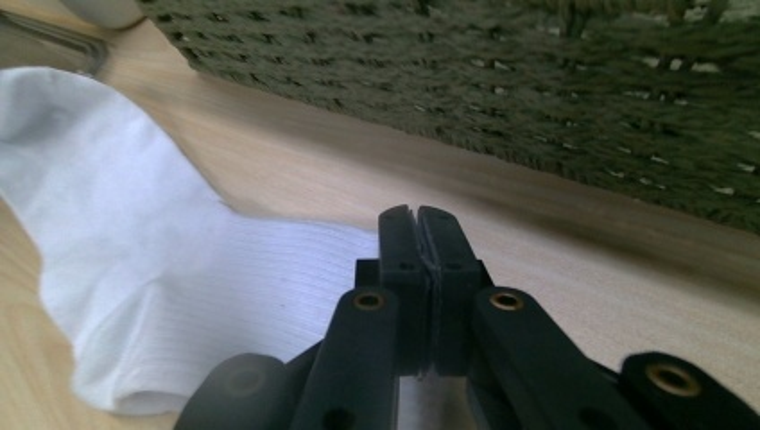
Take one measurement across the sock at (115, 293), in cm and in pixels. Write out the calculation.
Real size ≈ 9.8 cm
Edge pixels: (75, 367), (187, 163)
Size in the image = √((187 − 75)² + (367 − 163)²) = 233 px
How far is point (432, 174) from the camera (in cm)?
15.6
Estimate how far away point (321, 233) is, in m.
0.15
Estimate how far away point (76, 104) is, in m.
0.21
